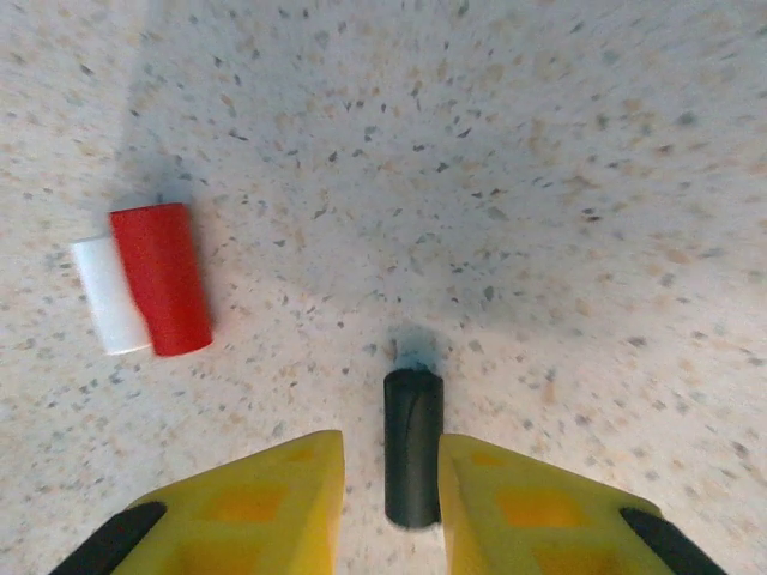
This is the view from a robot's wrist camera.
If you subtract the horizontal image position of the red pen cap at (162, 278) from that of the black pen cap at (414, 443), measured from the left edge, is the result positive?
=> yes
If this photo were turned upside down, would the red pen cap at (162, 278) show up to the left or right of the black pen cap at (414, 443)?
=> right
When a scanner sweeps this picture from top to bottom, does it reach the black pen cap at (414, 443) earlier than the red pen cap at (162, 278)?
=> no
If objects in the photo were listed from top to bottom, which of the black pen cap at (414, 443) or the red pen cap at (162, 278) would come later?
=> the black pen cap
